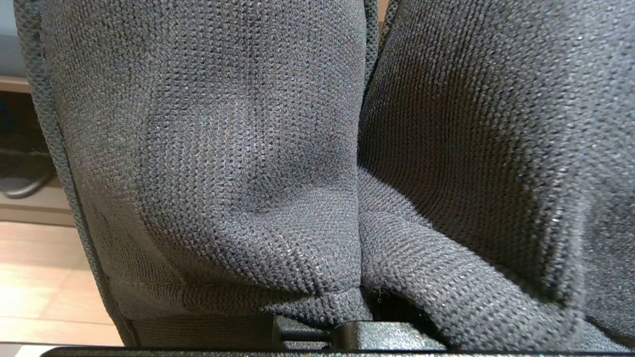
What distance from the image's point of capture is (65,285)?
29.45 inches

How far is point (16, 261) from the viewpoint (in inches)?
30.86

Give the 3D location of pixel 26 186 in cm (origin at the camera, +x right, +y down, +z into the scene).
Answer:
(-77.3, 2.0, 83.7)

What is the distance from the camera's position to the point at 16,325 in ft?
2.224

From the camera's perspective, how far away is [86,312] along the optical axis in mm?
708

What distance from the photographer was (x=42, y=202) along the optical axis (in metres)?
0.834

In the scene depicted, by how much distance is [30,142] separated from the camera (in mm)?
944

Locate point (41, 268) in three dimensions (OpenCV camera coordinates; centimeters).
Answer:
(-68.0, 22.2, 77.4)

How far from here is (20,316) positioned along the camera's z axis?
2.264 feet

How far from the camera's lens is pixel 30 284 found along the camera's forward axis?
74.5 cm

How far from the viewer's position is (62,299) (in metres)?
0.725
